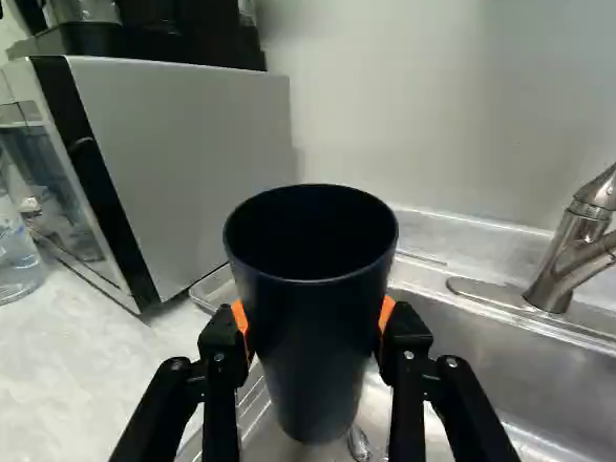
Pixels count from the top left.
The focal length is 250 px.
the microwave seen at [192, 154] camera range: 34.7 cm
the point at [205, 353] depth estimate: 11.6 cm
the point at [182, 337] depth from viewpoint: 33.1 cm
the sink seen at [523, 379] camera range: 34.6 cm
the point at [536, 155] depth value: 38.8 cm
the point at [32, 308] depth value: 38.9 cm
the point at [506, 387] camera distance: 36.1 cm
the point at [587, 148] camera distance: 35.4 cm
